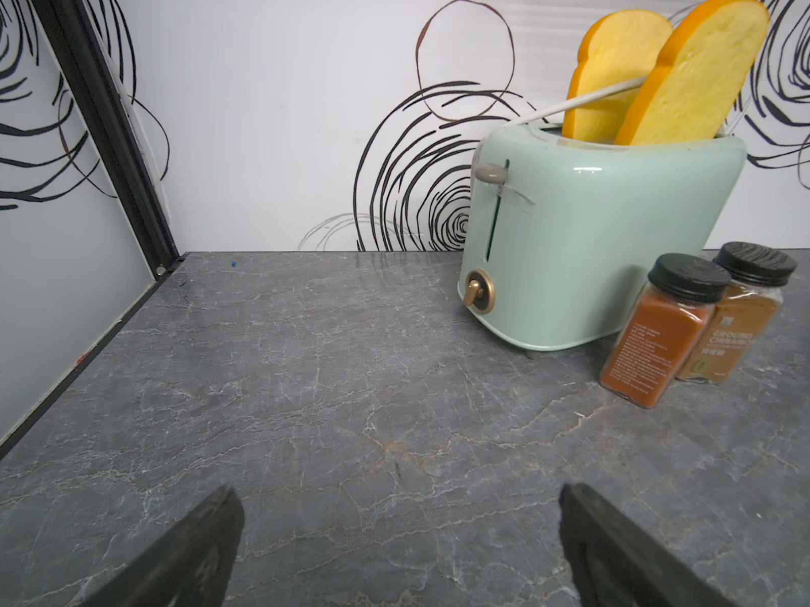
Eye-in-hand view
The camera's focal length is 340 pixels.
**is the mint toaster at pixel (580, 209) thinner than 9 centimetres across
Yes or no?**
No

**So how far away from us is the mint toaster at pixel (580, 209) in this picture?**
~23 centimetres

